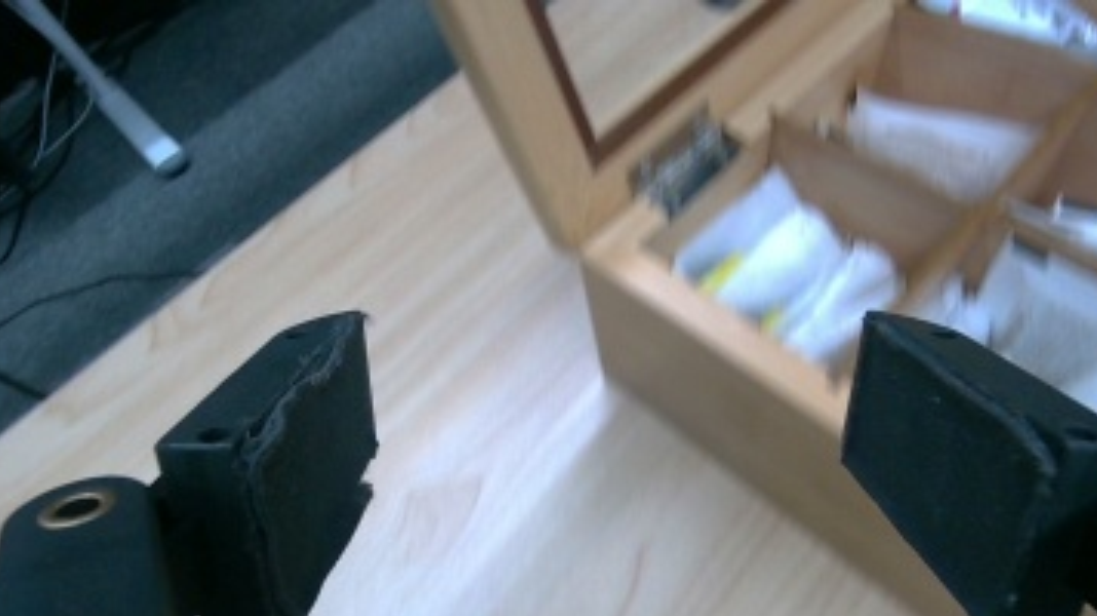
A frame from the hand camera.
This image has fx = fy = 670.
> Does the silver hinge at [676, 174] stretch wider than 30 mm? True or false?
False.
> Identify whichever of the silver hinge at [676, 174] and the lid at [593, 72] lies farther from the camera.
The lid.
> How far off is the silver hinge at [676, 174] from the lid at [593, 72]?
17.6 cm.
